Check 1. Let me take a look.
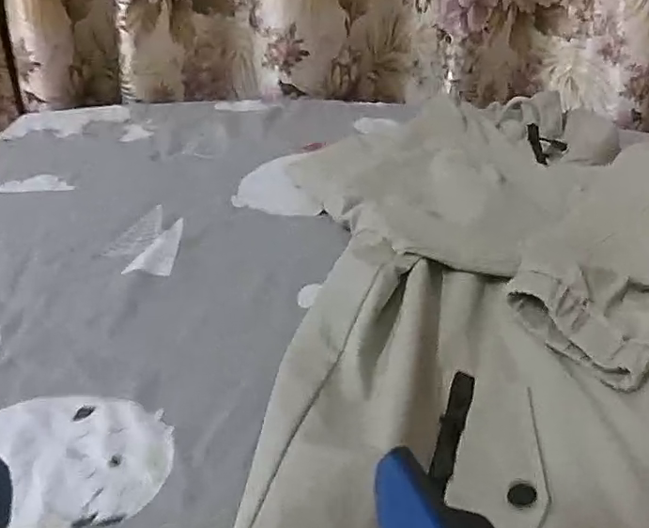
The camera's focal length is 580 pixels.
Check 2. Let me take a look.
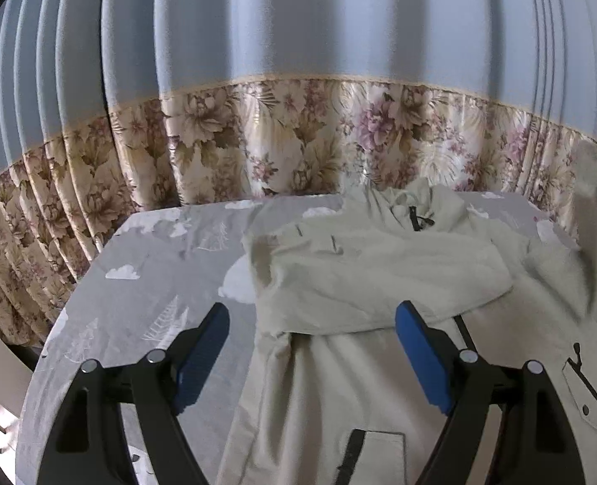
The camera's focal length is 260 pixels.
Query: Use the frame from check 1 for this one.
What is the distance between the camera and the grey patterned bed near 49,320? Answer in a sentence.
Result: In camera coordinates, the grey patterned bed near 49,320 has a depth of 33.4 centimeters.
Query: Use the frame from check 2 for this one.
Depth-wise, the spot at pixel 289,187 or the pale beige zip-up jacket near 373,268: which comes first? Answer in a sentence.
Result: In the depth comparison of the spot at pixel 289,187 and the pale beige zip-up jacket near 373,268, the closer one is the pale beige zip-up jacket near 373,268.
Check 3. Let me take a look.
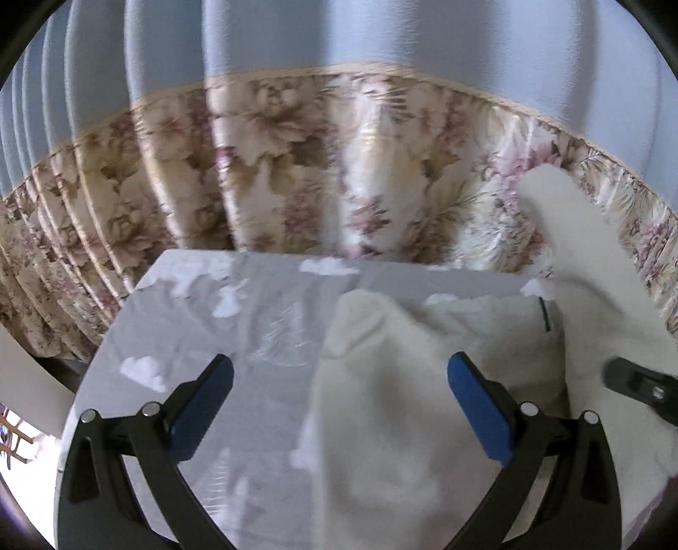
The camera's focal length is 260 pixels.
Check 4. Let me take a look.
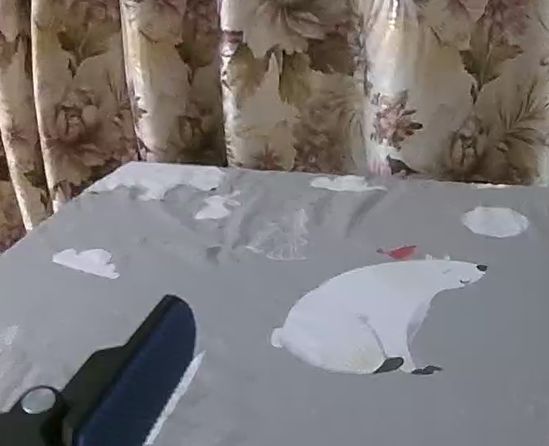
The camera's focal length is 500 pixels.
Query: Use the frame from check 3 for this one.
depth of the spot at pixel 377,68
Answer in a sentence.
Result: Seen from the camera, the spot at pixel 377,68 lies at a depth of 19.7 centimeters.
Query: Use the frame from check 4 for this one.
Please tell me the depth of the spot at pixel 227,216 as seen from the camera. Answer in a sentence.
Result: From the lens, the spot at pixel 227,216 is about 47.6 centimeters away.
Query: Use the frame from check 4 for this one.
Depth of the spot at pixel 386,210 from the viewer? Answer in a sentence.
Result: The depth of the spot at pixel 386,210 is 45.6 centimeters.
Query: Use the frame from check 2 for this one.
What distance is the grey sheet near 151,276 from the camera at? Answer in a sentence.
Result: Relative to the camera, the grey sheet near 151,276 sits at a depth of 35.0 centimeters.
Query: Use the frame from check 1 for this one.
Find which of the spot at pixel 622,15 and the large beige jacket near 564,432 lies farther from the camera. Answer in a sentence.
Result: Seen from the camera, of the spot at pixel 622,15 and the large beige jacket near 564,432 the further one is the spot at pixel 622,15.
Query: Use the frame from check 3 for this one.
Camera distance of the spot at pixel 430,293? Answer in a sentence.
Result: The depth of the spot at pixel 430,293 is 31.3 centimeters.
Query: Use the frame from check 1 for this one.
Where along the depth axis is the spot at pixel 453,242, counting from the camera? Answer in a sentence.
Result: The z-distance from the camera to the spot at pixel 453,242 is 39.2 centimeters.
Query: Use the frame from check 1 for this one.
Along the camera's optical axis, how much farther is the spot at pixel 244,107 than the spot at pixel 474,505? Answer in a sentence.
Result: The spot at pixel 244,107 sits deeper in the scene than the spot at pixel 474,505, by 41.8 centimeters.
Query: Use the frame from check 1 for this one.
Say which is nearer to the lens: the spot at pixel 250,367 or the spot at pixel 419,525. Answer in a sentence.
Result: Looking at the spot at pixel 250,367 and the spot at pixel 419,525, the camera sits closer to the spot at pixel 419,525.
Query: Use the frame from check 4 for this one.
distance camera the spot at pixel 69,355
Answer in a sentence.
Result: The spot at pixel 69,355 appears at a camera distance of 31.7 centimeters.
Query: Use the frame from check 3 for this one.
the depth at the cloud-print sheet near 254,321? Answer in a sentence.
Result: Measured from the camera, the cloud-print sheet near 254,321 is 27.7 centimeters away.
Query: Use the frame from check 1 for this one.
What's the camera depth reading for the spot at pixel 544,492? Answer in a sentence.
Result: The camera's distance to the spot at pixel 544,492 comes out to 24.5 centimeters.
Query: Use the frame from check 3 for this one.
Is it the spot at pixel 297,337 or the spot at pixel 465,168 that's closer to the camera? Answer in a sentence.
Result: Looking at the spot at pixel 297,337 and the spot at pixel 465,168, the camera sits closer to the spot at pixel 297,337.
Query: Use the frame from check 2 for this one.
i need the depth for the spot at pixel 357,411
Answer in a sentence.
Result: Relative to the camera, the spot at pixel 357,411 sits at a depth of 18.4 centimeters.
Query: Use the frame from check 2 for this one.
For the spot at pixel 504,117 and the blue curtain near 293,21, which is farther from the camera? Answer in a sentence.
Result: Ranking the spot at pixel 504,117 and the blue curtain near 293,21 by depth, the farther comes out as the spot at pixel 504,117.
